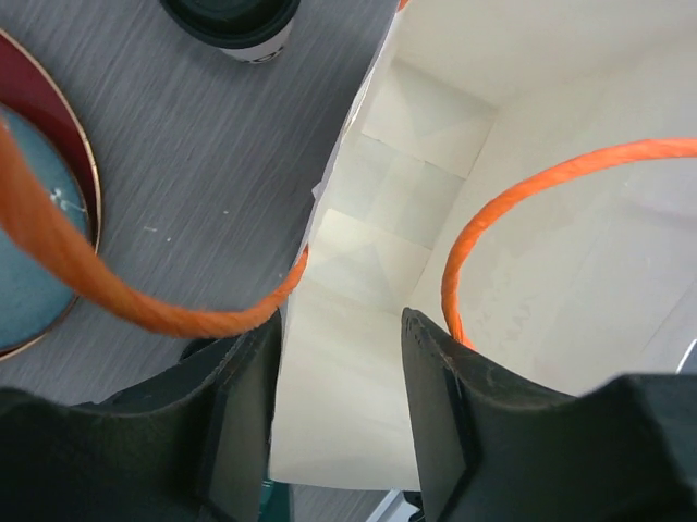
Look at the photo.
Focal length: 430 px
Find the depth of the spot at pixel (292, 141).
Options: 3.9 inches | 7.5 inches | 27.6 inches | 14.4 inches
14.4 inches

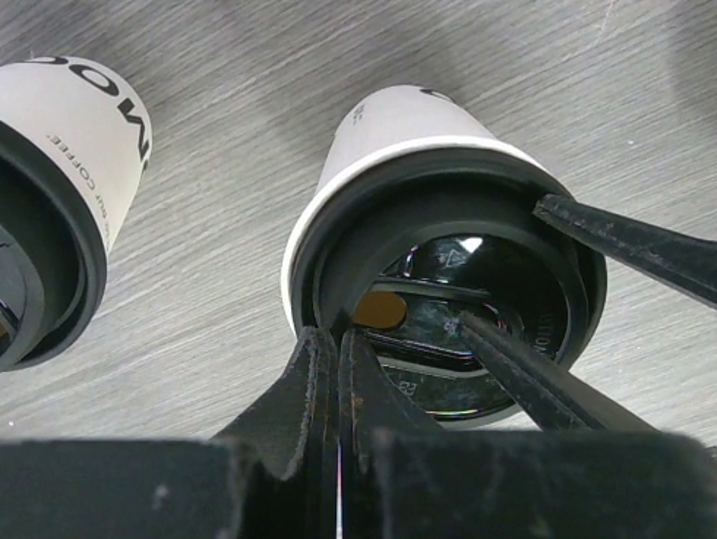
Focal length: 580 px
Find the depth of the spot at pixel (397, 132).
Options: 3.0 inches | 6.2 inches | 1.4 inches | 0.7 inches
6.2 inches

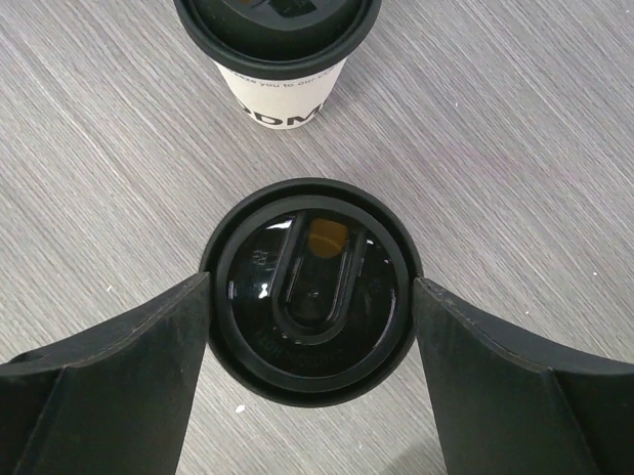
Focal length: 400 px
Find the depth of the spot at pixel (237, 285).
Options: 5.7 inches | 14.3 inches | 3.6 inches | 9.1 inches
5.7 inches

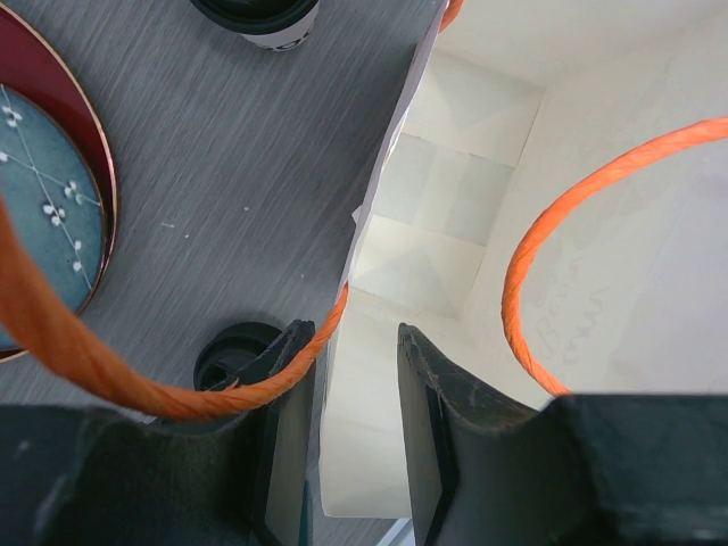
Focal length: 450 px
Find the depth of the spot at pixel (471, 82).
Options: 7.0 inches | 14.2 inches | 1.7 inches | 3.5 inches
14.2 inches

